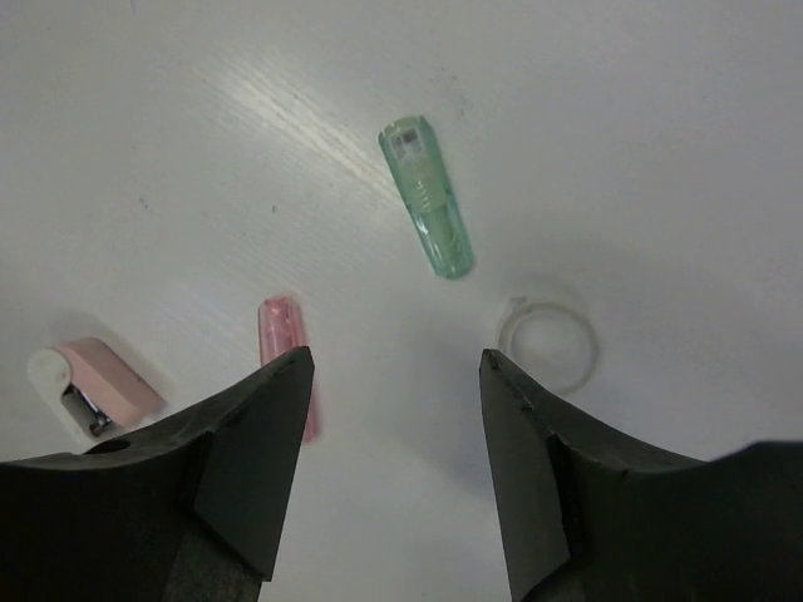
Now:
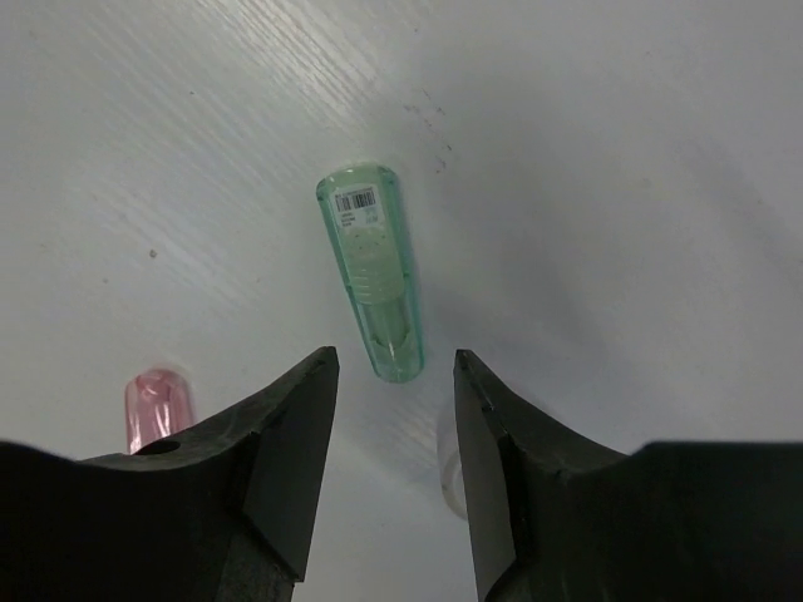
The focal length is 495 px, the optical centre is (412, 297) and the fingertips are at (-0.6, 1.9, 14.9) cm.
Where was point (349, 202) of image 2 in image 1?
[400, 140]
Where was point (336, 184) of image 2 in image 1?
[391, 131]
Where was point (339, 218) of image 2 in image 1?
[395, 154]
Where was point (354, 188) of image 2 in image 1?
[402, 130]
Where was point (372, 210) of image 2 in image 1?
[416, 143]
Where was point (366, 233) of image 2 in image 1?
[415, 161]
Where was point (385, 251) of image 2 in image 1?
[430, 172]
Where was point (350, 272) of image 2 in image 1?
[408, 192]
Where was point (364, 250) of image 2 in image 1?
[415, 173]
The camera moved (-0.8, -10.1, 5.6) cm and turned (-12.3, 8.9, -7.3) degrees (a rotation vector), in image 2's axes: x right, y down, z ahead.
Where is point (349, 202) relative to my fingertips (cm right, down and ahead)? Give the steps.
In image 1: (400, 140)
Lens distortion: small
Corrected for the turn = (400, 140) rotated by (12.3, -8.9, 7.3) degrees = (347, 4)
Disparity in y = 4 − 202 = -198 px
Pixels from centre = 4 − 297 = -293 px
Depth = (focal length × move down − pixels from centre × move ahead) / disparity = (495 × (-10.1) − (-293) × 5.6) / (-198) = (-4999.5 − (-1640.8)) / (-198) = -3358.7 / (-198) = 17.0 cm
Right of the camera = (x − centre x) × depth / focal length = (349 − 412) × 17.0 / 495 = -2.2 cm
Down from the camera = (y − centre y) × depth / focal length = (202 − 297) × 17.0 / 495 = -3.3 cm
From the fingertips = (right, down, depth) − fingertips = (-2.2, -3.3, 17.0) − (-0.6, 1.9, 14.9) = (-1.6, -5.2, 2.1) cm
Between the fingers? no
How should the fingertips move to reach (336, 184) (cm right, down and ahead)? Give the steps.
In image 1: (391, 131)
Lens distortion: small
Corrected for the turn = (391, 131) rotated by (12.3, -8.9, 7.3) degrees = (338, -9)
Disparity in y = -9 − 184 = -193 px
Pixels from centre = -9 − 297 = -306 px
Depth = (focal length × move down − pixels from centre × move ahead) / disparity = (495 × (-10.1) − (-306) × 5.6) / (-193) = (-4999.5 − (-1713.6)) / (-193) = -3285.9 / (-193) = 17.0 cm
Right of the camera = (x − centre x) × depth / focal length = (336 − 412) × 17.0 / 495 = -2.6 cm
Down from the camera = (y − centre y) × depth / focal length = (184 − 297) × 17.0 / 495 = -3.9 cm
From the fingertips = (right, down, depth) − fingertips = (-2.6, -3.9, 17.0) − (-0.6, 1.9, 14.9) = (-2.0, -5.8, 2.1) cm
Between the fingers? no
